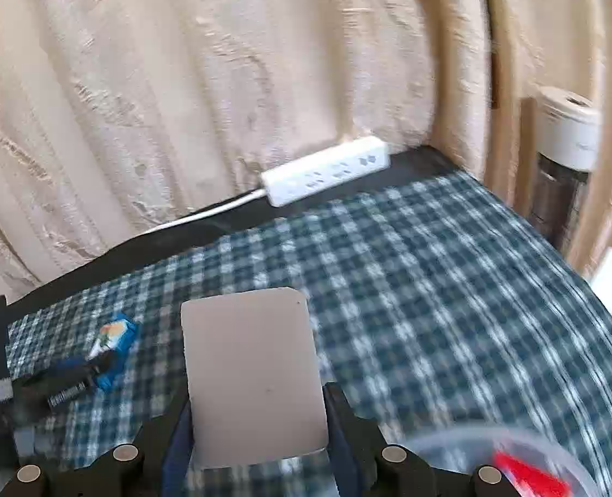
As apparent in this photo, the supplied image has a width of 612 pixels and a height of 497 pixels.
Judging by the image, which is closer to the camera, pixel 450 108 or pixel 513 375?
pixel 513 375

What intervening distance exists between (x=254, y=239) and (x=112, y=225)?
236 mm

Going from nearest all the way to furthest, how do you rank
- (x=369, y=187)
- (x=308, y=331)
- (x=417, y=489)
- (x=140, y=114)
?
1. (x=417, y=489)
2. (x=308, y=331)
3. (x=140, y=114)
4. (x=369, y=187)

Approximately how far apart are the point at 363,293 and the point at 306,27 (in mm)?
330

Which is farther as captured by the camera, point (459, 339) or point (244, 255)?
point (244, 255)

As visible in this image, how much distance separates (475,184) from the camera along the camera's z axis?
0.42 m

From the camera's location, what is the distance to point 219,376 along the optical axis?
0.328 feet

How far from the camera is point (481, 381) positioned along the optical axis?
0.729ft

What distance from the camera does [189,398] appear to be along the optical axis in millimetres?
94

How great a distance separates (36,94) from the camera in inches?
11.39

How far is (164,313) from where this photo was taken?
35.3 centimetres

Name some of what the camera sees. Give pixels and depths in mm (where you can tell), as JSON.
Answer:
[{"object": "white tower appliance", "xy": [565, 151]}, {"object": "small white box", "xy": [255, 368], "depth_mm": 102}, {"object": "packet", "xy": [113, 341], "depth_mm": 304}, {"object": "clear plastic bowl", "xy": [584, 477]}, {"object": "power strip", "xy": [328, 170], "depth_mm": 465}]

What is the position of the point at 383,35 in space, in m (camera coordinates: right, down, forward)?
(0.113, -0.291, 0.380)

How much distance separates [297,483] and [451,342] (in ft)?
0.54

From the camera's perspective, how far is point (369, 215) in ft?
1.34

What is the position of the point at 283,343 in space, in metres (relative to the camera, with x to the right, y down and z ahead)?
(-0.007, 0.031, 0.107)

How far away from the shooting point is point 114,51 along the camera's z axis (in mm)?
303

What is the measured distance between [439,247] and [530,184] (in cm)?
32.4
